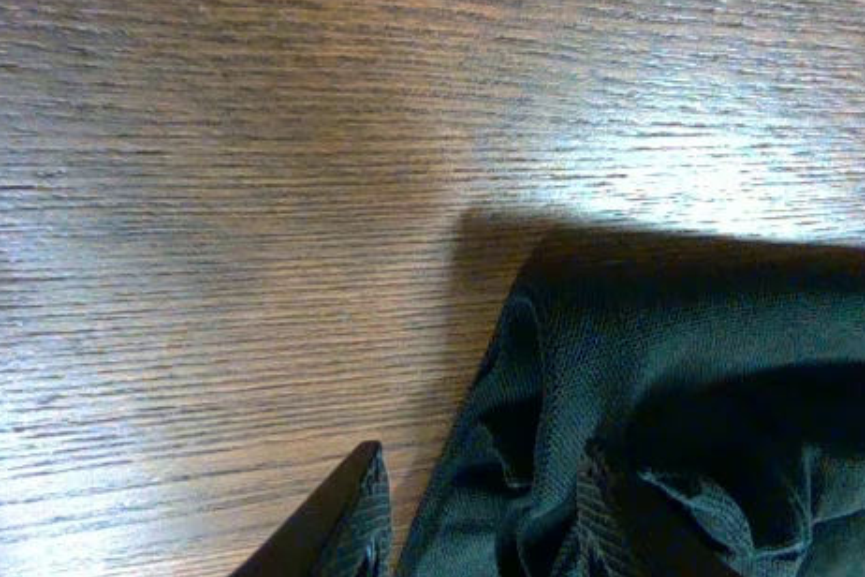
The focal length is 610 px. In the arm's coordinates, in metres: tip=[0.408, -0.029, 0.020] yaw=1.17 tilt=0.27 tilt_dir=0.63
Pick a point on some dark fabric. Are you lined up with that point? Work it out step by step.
Dark fabric: pixel (787, 407)
Going straight down, the gripper lands at: (450, 345)
Offset right in the image ≈ 0.073 m
Offset up in the image ≈ -0.022 m
Image right, in the arm's axes = (cos(yaw), sin(yaw)) = (cos(1.17), sin(1.17)) = (0.390, 0.921)
Image up, in the arm's axes = (-sin(yaw), cos(yaw)) = (-0.921, 0.390)
Move = offset right · image right + offset up · image up = 0.073 · (0.390, 0.921) + (-0.022) · (-0.921, 0.390) = (0.049, 0.059) m
Goal = tip + move = (0.408, -0.029) + (0.049, 0.059) = (0.457, 0.030) m
Distance to move = √(0.049² + 0.059²) = 0.077 m
Lined up (within 0.02 m)? 0.077 ≥ 0.02, so no
